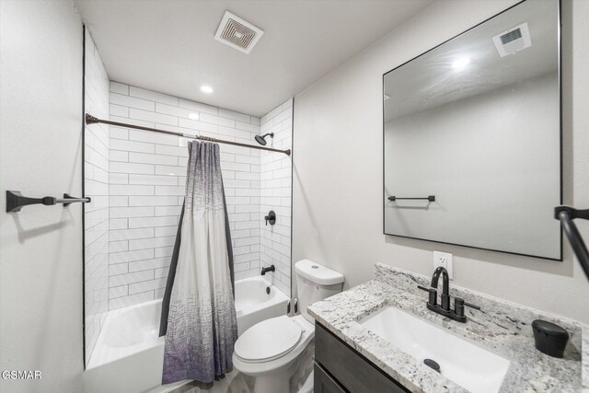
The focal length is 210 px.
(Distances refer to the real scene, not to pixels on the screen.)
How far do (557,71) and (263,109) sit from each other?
7.12 ft

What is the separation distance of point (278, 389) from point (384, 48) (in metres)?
2.22

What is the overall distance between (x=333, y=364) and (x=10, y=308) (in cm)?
108

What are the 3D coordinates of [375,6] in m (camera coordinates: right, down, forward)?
(0.42, -0.98, 1.07)

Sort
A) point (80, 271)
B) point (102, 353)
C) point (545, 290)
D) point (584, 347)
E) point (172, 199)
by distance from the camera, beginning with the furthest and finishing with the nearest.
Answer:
point (172, 199), point (102, 353), point (80, 271), point (545, 290), point (584, 347)

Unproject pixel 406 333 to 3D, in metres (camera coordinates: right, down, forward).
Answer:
(0.52, 0.64, 0.96)

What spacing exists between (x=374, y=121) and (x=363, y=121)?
0.08 meters

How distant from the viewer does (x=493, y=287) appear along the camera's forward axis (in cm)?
86

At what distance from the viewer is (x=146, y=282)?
6.43 ft

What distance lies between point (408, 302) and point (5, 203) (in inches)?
59.8

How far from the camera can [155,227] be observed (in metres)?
2.00

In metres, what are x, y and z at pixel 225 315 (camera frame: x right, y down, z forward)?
(-0.54, 0.94, 1.63)

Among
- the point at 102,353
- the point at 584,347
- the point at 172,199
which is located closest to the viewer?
the point at 584,347

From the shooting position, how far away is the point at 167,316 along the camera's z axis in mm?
1566

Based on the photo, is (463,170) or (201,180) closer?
(463,170)

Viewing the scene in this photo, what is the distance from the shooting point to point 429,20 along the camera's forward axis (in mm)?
1067

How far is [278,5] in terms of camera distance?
1.07 metres

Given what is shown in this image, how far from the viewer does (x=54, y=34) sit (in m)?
0.88

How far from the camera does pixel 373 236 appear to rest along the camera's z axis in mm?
1312

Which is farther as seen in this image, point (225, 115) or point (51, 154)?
point (225, 115)

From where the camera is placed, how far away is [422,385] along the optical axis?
0.56 meters

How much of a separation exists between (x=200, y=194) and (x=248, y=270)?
1.29 m
